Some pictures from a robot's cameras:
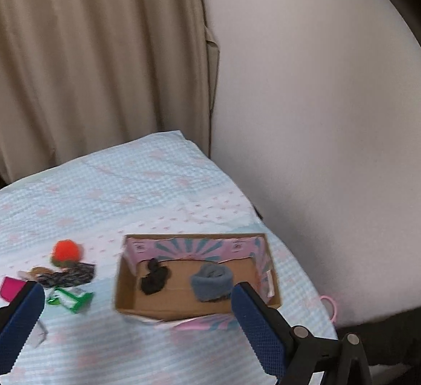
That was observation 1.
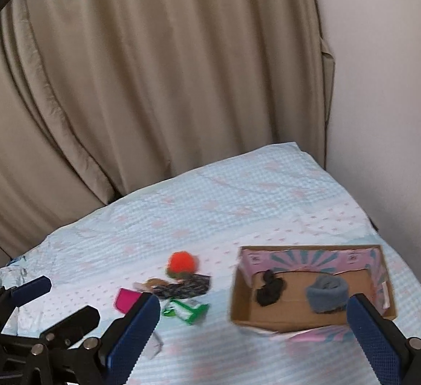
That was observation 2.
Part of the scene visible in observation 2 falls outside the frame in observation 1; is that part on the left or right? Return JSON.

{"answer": "left"}

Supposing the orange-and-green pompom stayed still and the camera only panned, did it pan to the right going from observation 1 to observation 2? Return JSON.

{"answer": "no"}

